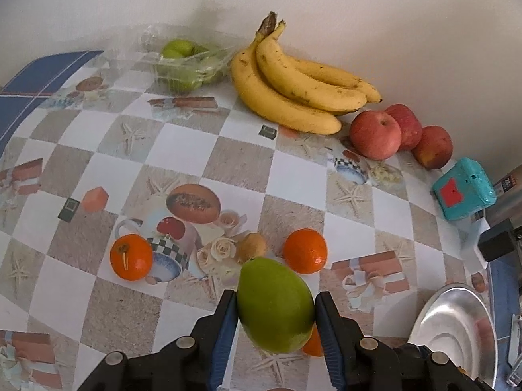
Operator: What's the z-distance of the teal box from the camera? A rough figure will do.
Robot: 29 cm.
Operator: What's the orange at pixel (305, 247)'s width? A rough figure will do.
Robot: 4 cm.
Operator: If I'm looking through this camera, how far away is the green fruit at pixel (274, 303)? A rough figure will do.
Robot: 10 cm.
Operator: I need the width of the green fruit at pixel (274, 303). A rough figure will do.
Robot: 4 cm.
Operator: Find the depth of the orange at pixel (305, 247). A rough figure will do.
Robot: 20 cm.
